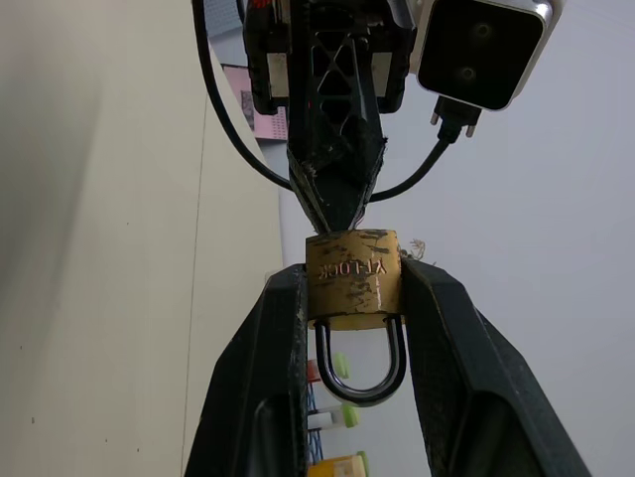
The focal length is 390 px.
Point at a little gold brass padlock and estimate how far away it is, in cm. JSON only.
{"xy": [353, 265], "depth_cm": 9.4}
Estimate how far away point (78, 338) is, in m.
0.242
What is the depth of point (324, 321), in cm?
9.3
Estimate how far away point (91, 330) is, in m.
0.254
